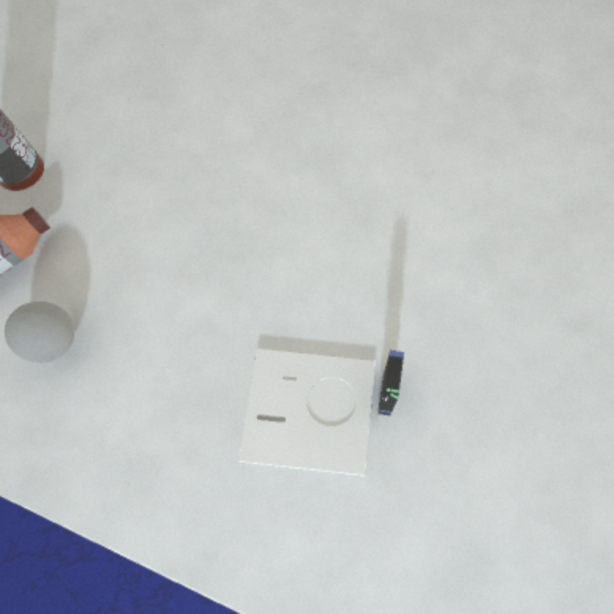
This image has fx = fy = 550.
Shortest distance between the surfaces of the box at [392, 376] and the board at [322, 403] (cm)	0.8
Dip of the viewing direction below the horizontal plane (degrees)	68
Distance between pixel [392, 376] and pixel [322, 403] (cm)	11.1
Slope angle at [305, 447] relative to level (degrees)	0
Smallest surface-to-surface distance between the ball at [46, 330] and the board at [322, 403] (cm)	20.0
